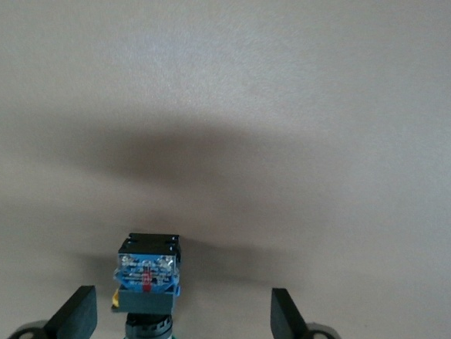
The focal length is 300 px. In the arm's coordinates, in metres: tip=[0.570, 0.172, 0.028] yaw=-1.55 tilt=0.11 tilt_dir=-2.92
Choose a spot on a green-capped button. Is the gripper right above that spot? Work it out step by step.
Green-capped button: pixel (148, 309)
Going straight down, the gripper lands at: (188, 266)
Error right in the image ≈ -0.022 m
Error up in the image ≈ -0.012 m
Image right, in the arm's axes = (cos(yaw), sin(yaw)) = (cos(-1.55), sin(-1.55)) = (0.021, -1.000)
Image up, in the arm's axes = (-sin(yaw), cos(yaw)) = (1.000, 0.021)
Move = error right × image right + error up × image up = -0.022 × (0.021, -1.000) + (-0.012) × (1.000, 0.021) = (-0.012, 0.022) m
Target = tip + move = (0.570, 0.172) + (-0.012, 0.022) = (0.558, 0.194) m
Length of the move = √((-0.012)² + 0.022²) = 0.025 m
Lined up (within 0.02 m)? 0.025 ≥ 0.02, so no
